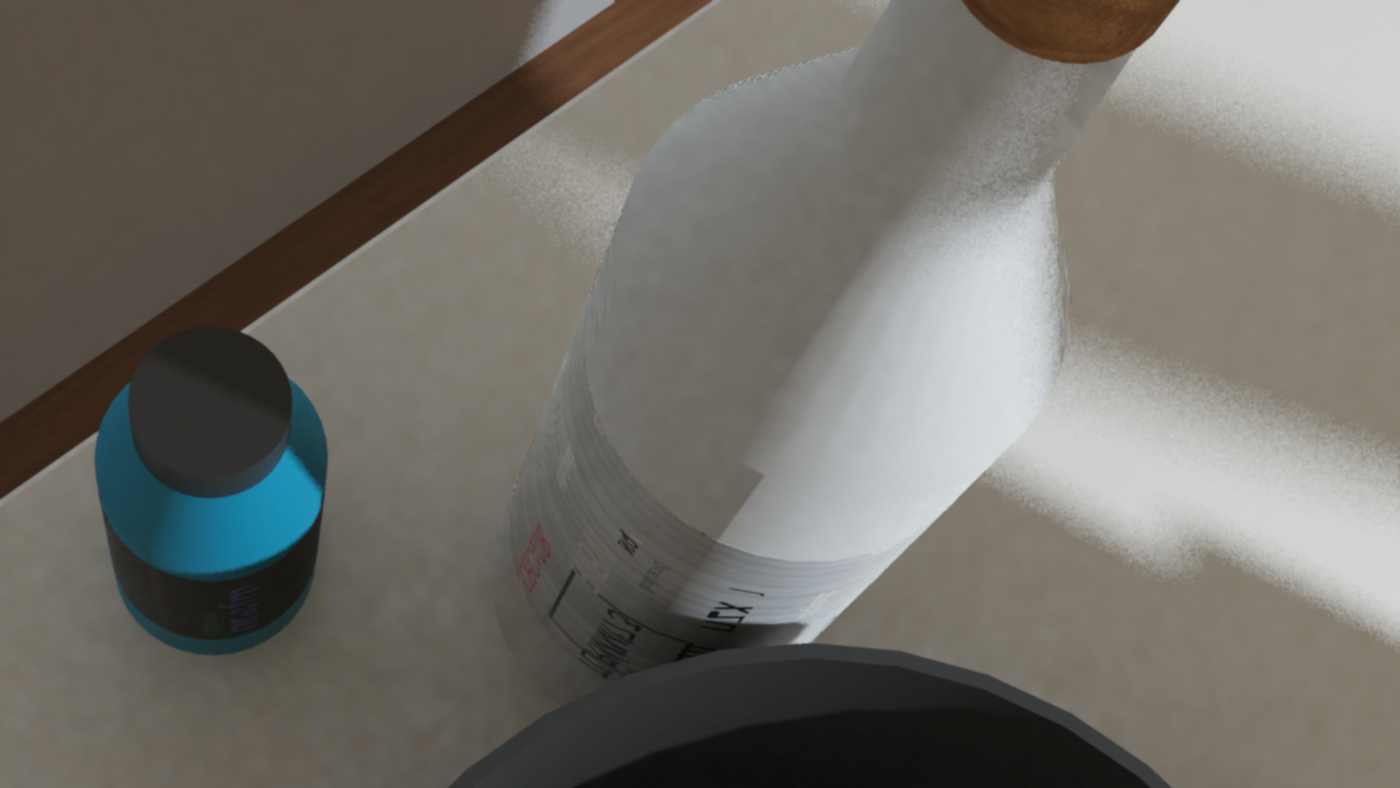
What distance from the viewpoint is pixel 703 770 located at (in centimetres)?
49.1

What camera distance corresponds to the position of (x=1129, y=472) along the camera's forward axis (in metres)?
0.557

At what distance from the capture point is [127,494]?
1.377ft

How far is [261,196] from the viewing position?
47.39 inches

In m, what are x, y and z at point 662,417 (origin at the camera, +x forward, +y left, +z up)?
(0.343, 0.006, -0.004)

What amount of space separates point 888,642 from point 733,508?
0.184 m

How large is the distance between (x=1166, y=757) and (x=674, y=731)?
0.488 feet

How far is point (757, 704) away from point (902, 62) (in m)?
0.190

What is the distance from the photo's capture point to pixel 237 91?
106.7cm

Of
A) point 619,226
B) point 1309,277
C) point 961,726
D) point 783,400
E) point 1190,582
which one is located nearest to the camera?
point 783,400

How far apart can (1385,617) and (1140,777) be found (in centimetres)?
17.8

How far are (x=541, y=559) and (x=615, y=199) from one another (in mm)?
137

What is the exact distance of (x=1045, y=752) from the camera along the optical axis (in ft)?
1.383

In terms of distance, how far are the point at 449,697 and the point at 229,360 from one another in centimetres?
12.6

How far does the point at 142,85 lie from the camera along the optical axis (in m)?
0.987

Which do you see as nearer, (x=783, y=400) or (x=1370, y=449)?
(x=783, y=400)

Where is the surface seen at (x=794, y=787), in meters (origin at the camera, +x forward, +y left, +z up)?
(0.500, -0.022, -0.091)

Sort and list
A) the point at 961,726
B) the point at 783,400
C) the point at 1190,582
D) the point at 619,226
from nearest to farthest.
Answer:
the point at 783,400 → the point at 619,226 → the point at 961,726 → the point at 1190,582

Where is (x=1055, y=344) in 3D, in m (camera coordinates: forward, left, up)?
(0.343, -0.056, 0.008)

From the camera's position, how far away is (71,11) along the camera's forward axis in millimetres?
886

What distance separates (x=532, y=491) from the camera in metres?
0.441

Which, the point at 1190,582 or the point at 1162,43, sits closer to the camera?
the point at 1190,582
